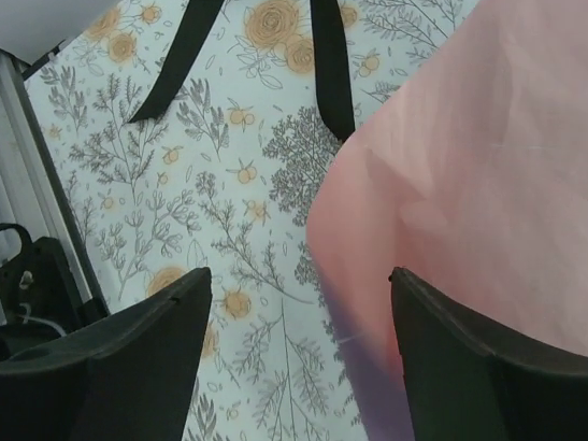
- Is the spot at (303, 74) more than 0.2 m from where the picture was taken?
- yep
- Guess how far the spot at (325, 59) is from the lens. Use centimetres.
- approx. 30.4 cm
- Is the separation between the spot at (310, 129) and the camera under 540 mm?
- yep
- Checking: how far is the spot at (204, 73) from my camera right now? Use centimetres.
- approx. 33.8 cm
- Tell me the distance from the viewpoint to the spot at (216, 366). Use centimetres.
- approx. 29.6 cm
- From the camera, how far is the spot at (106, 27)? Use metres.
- approx. 0.382 m
